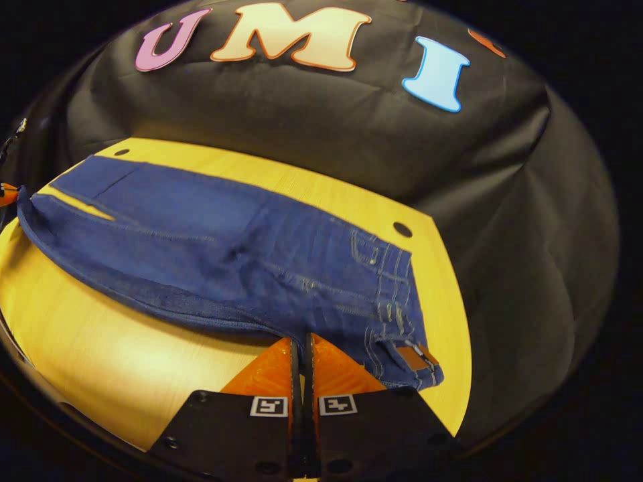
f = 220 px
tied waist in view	No.
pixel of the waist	(400, 294)
